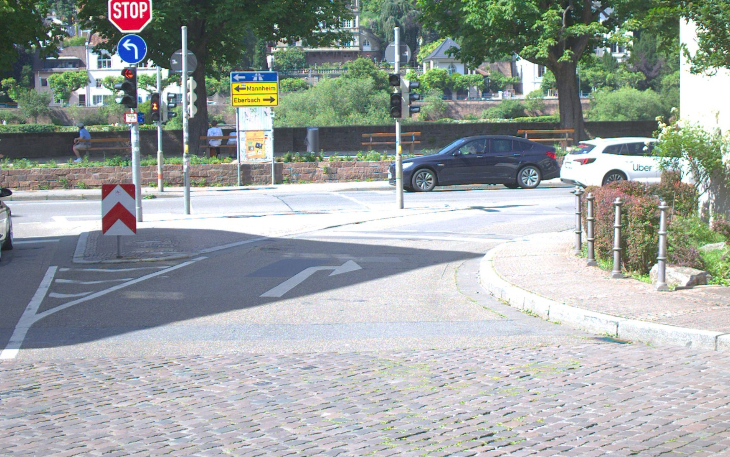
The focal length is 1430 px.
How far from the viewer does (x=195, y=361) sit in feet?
36.3

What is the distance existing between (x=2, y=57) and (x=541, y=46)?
18.3 metres

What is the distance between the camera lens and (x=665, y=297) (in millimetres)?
13645

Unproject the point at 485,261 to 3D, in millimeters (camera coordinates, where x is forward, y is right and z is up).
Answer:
(20385, 1717, -474)

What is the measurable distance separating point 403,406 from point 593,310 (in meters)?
4.57

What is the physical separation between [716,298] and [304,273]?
6.63 m

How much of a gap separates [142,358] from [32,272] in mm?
8753

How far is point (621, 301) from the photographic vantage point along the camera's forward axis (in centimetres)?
1351

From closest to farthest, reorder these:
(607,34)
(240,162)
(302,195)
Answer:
(302,195) → (240,162) → (607,34)

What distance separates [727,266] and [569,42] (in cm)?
3947

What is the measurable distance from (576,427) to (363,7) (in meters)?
41.4

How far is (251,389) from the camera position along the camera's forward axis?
9677mm

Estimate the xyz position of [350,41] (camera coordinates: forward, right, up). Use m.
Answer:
(48.17, -0.49, 6.25)

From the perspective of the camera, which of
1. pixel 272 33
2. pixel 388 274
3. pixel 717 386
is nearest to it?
pixel 717 386

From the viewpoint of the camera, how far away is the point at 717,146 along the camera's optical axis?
72.1ft

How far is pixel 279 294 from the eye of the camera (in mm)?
16243

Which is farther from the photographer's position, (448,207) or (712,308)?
(448,207)

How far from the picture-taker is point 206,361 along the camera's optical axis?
36.5 feet

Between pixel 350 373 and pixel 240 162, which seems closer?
pixel 350 373

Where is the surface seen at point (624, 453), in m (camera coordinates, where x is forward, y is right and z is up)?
(7.38, 1.34, -1.15)

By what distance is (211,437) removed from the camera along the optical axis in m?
7.85

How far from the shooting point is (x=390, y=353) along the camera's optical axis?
1141 cm
